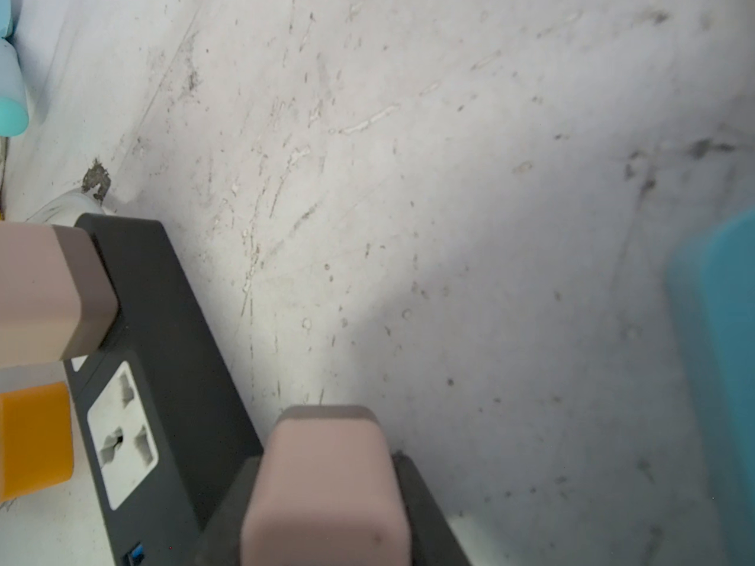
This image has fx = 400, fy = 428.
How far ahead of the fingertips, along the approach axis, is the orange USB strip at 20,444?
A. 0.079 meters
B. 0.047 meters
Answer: A. 0.079 meters
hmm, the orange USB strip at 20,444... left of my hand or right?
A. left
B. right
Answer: A. left
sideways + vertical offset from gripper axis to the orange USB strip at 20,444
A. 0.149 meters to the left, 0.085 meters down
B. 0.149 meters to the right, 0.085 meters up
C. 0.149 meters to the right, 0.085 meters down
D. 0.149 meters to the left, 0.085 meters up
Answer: A. 0.149 meters to the left, 0.085 meters down
